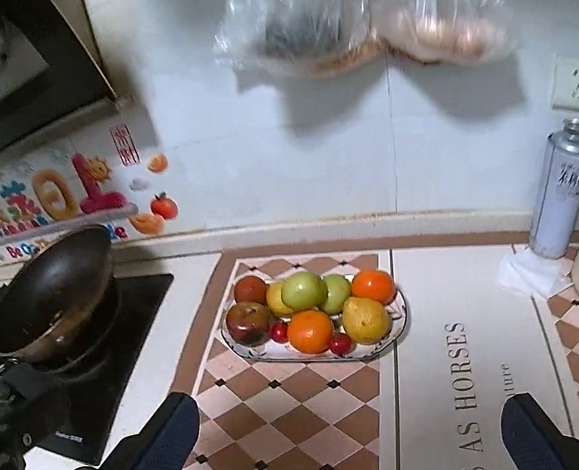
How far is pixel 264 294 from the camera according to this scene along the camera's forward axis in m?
0.571

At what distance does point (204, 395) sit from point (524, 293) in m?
0.513

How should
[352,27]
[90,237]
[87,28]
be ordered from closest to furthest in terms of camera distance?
[352,27]
[87,28]
[90,237]

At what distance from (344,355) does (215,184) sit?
38.6 centimetres

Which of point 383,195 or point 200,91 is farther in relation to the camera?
point 383,195

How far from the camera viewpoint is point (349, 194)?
2.162 feet

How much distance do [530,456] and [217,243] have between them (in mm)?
716

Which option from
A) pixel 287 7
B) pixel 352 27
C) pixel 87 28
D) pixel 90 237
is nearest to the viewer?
pixel 287 7

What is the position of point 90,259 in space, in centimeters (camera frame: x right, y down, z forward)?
(-39.6, 3.4, 67.8)

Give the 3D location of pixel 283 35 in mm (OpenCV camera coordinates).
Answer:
(-15, -230, 396)

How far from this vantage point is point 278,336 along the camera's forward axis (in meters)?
0.532

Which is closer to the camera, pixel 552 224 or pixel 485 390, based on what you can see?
pixel 485 390

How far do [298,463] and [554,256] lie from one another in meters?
0.534

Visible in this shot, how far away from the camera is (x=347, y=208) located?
0.678m

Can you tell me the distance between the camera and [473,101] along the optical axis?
0.512 m

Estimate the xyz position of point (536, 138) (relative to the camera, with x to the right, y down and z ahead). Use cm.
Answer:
(39.6, -17.5, 52.0)

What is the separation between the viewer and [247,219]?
72.7cm

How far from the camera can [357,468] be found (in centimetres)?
37.1

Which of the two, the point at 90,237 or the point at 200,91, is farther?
the point at 90,237

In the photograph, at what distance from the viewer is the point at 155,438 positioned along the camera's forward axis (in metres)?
0.085

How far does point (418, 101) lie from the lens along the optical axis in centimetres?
53.2

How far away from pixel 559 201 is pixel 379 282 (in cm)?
32.3

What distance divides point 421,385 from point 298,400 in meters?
0.163
